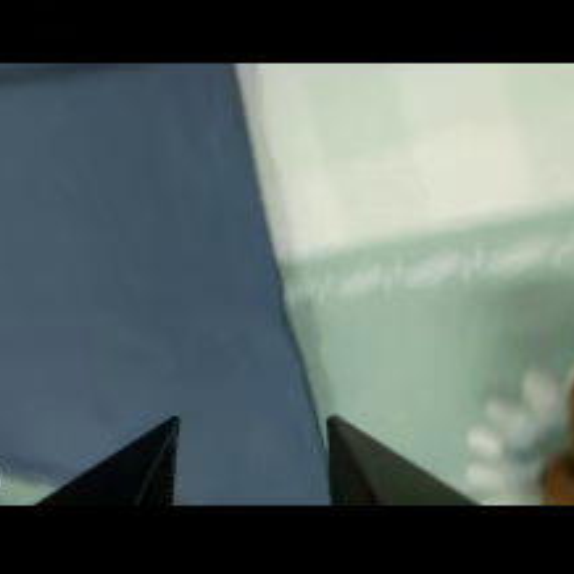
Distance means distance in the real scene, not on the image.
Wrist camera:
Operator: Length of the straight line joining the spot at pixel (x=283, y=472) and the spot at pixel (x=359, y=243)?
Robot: 15.6 cm.
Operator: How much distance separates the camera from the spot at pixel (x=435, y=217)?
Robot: 28.0 cm.
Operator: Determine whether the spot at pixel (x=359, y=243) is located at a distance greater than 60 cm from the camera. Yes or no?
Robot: No.
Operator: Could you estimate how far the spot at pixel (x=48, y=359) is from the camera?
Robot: 42.9 cm.
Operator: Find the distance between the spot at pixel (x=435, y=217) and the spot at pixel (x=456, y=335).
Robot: 5.7 cm.
